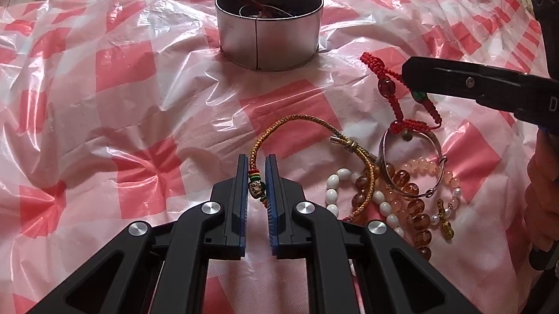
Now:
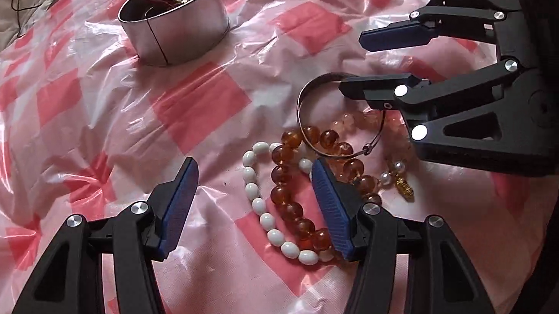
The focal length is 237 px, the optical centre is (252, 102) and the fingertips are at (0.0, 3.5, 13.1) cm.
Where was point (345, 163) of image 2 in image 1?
[410, 201]
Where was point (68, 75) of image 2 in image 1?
[140, 46]
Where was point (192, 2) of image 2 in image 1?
[302, 17]
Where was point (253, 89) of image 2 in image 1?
[346, 119]
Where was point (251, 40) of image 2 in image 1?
[344, 70]
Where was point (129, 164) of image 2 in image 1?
[209, 162]
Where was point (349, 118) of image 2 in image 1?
[416, 163]
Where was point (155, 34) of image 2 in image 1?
[257, 37]
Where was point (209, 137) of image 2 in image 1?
[299, 153]
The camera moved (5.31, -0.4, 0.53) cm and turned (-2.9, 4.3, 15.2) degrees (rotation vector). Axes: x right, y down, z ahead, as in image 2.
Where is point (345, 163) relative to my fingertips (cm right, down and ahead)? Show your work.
Match in image 1: (410, 201)
Lens distortion: too large to triangulate
Estimated depth ≈ 12.1 cm
Right of the camera ≈ 5.1 cm
Down from the camera ≈ 3.4 cm
From the fingertips = (right, down, depth) − fingertips = (5.1, 3.4, 12.1) − (0.0, 3.5, 13.1) = (5.1, -0.1, -1.0) cm
Between the fingers? no
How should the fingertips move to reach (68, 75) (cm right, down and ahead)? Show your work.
Match in image 1: (140, 46)
Lens distortion: too large to triangulate
Estimated depth ≈ 18.4 cm
Right of the camera ≈ -18.6 cm
Down from the camera ≈ -2.8 cm
From the fingertips = (right, down, depth) − fingertips = (-18.6, -2.8, 18.4) − (0.0, 3.5, 13.1) = (-18.6, -6.3, 5.3) cm
Between the fingers? no
